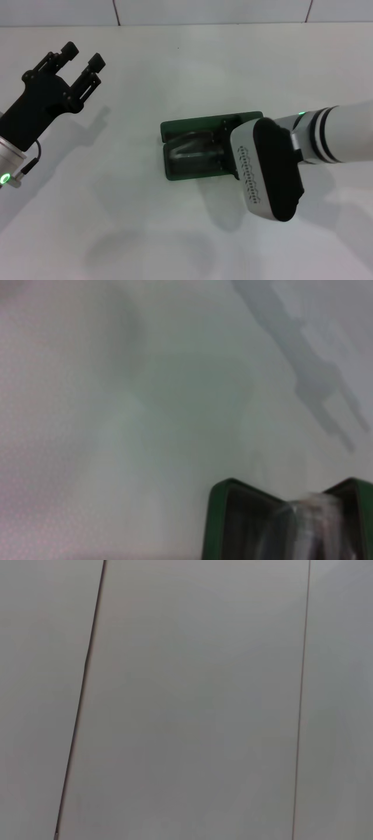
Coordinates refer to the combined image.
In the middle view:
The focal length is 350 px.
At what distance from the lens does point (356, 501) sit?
201 mm

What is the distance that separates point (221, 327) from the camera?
31.0cm

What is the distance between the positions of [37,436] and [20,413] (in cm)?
1.5

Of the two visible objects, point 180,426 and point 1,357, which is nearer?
point 1,357

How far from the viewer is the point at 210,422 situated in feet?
0.86

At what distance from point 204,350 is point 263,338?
79 millimetres

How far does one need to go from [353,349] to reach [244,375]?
0.670 ft

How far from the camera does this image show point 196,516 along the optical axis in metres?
0.23

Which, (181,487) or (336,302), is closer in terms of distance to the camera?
(181,487)

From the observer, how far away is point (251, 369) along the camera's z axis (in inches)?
12.27

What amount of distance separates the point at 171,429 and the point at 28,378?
0.303 ft

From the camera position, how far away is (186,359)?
10.74 inches

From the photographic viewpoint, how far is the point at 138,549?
0.20m

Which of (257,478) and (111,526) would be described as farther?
(257,478)

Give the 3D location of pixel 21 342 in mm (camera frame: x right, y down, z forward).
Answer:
(-96, -45, 203)

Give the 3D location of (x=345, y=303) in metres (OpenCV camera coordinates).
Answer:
(0.206, -0.156, 0.471)

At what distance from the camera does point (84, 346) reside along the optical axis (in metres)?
0.23
